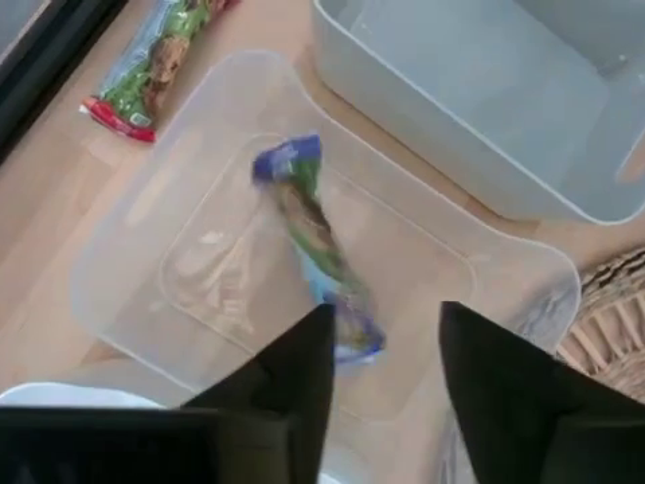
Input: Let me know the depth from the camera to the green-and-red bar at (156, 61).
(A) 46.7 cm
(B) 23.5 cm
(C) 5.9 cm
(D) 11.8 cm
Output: (B)
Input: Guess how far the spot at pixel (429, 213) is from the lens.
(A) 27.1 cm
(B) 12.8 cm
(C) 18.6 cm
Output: (A)
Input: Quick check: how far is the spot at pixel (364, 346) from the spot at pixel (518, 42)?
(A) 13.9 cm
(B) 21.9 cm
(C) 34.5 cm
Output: (B)
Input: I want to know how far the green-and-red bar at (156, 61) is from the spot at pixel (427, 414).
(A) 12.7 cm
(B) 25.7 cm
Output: (B)
